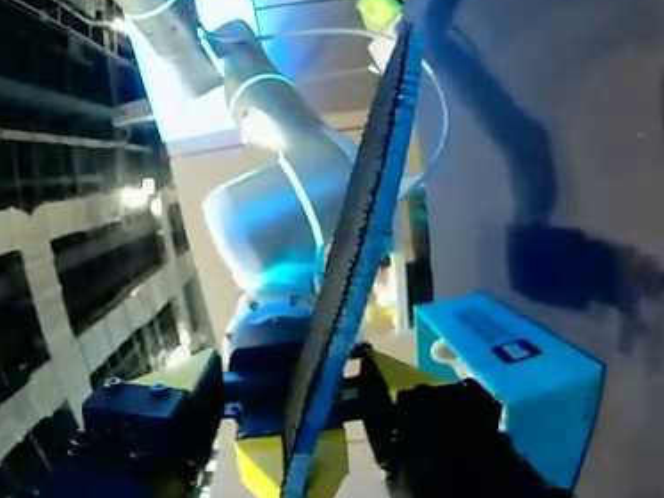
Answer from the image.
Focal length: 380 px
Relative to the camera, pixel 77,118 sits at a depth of 4.213 metres.
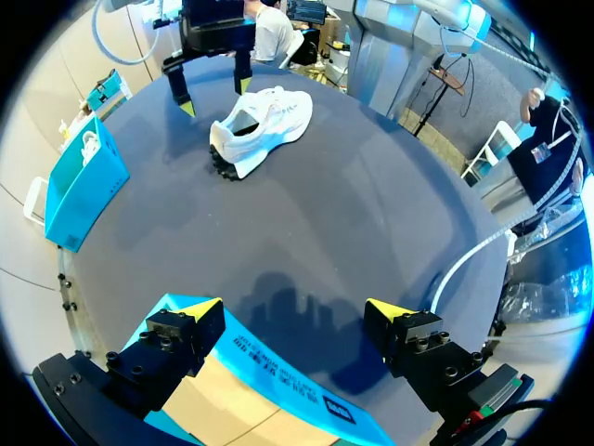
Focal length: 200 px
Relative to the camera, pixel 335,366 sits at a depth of 0.263 metres.
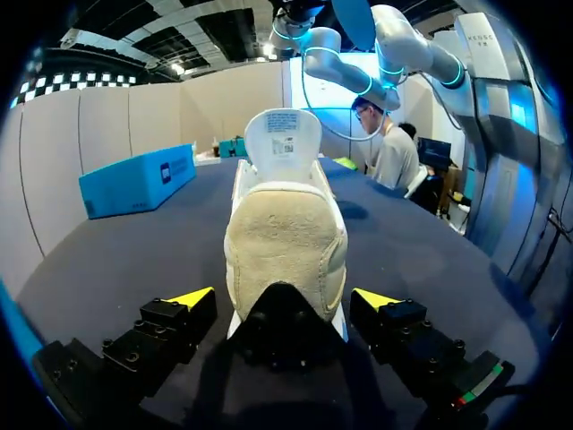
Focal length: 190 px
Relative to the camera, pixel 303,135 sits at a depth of 0.182 metres.
